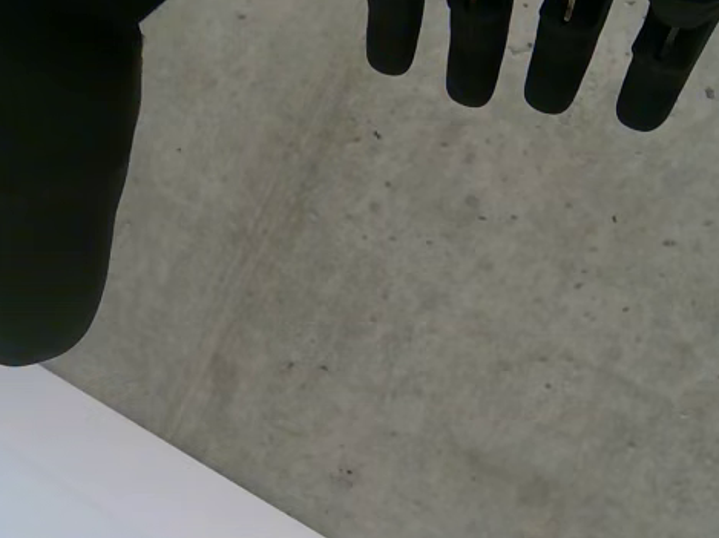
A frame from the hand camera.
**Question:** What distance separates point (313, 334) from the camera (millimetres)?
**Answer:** 678 millimetres

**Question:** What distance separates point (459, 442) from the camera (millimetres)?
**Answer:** 634 millimetres

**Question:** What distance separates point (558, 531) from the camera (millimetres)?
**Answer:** 605 millimetres

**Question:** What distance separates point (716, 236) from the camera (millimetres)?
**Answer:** 584 millimetres

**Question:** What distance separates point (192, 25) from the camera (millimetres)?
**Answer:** 730 millimetres

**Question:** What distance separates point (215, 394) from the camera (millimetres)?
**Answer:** 703 millimetres

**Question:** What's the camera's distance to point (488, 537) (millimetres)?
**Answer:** 622 millimetres

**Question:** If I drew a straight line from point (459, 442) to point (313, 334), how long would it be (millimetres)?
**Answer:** 197 millimetres

